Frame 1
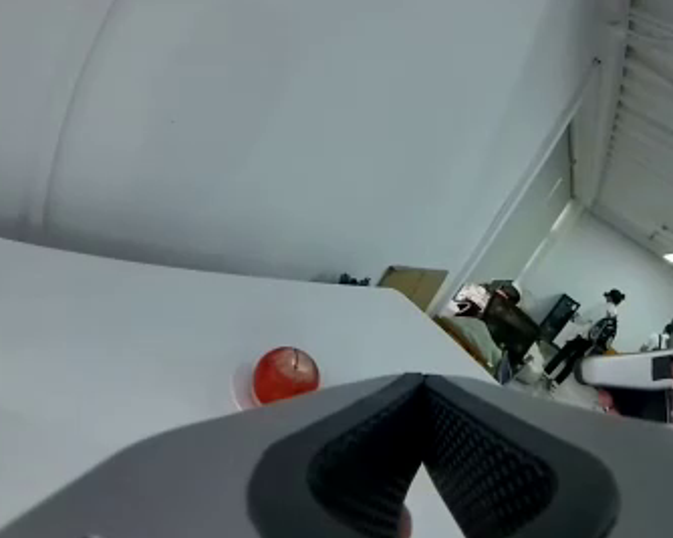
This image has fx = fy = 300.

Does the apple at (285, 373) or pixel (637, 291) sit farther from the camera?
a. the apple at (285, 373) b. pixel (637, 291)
b
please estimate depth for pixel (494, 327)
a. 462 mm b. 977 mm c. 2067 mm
c
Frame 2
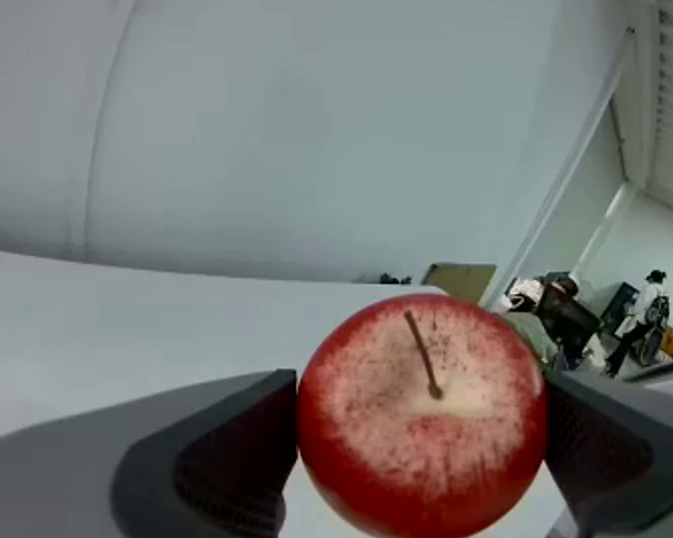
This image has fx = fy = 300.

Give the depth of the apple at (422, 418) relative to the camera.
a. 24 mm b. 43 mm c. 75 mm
c
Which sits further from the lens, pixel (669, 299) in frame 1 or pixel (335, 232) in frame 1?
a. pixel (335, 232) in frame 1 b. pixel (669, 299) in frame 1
b
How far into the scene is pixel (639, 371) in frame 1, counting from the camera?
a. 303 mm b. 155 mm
b
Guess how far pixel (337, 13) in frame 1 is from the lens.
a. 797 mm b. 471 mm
b
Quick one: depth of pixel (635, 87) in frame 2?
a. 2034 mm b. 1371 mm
b
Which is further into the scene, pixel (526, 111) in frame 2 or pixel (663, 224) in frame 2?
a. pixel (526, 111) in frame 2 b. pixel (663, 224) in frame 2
b
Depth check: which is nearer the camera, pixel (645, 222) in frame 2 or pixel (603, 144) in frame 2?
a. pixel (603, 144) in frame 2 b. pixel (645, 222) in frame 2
a
